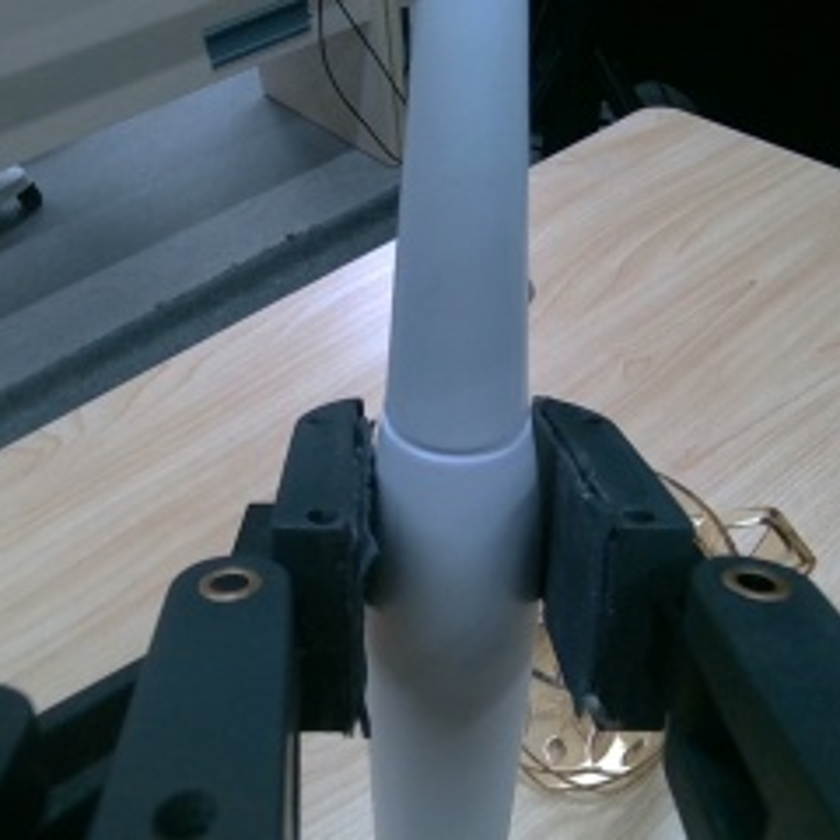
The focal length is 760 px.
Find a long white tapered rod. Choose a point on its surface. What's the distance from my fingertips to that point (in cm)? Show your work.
Where the fingertips would meet: at (436, 470), depth ≈ 11.4 cm
Long white tapered rod: at (449, 621), depth ≈ 9.4 cm
Forward = object depth - fingertip depth = 9.4 - 11.4 = -2.0 cm
Right of the fingertips ≈ 0.0 cm
Down from the fingertips ≈ 1.7 cm
Total distance = √(forward² + right² + down²) = √((-2.0)² + 0.0² + 1.7²) = 2.6 cm
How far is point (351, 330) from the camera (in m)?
0.445
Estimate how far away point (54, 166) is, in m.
1.913
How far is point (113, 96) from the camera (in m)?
1.280
